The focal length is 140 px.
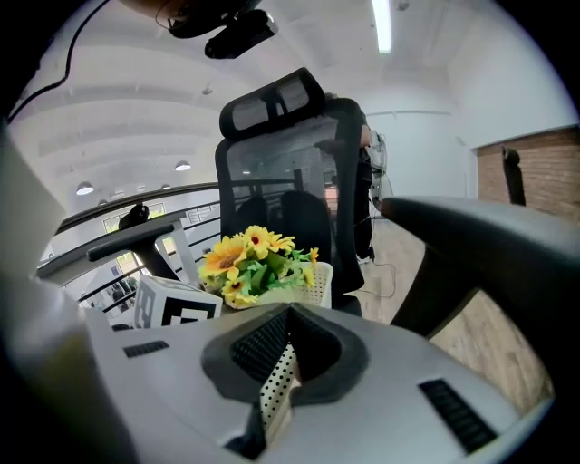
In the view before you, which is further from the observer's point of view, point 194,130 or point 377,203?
point 194,130

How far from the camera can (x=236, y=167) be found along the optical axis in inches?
16.49

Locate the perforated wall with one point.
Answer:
(276,372)

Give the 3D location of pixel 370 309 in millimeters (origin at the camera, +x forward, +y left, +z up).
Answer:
(772, -518, -500)

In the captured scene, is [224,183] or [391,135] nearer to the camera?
[224,183]

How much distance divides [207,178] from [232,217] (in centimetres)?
564.4

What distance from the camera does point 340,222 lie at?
12.08 inches

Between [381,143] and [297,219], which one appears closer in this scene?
[297,219]

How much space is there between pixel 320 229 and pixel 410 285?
1.072 meters

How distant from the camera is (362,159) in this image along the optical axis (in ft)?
3.022

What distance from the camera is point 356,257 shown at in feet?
0.989

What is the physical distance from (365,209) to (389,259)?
0.610 meters

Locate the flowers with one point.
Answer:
(253, 263)

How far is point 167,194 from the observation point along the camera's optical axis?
0.929 m

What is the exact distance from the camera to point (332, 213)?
0.315 meters

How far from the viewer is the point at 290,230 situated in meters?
0.370

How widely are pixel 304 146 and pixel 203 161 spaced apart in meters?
5.974

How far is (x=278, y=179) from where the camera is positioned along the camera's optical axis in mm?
367

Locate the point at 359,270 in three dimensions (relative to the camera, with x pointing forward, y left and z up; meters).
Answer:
(0.311, -0.164, -0.089)
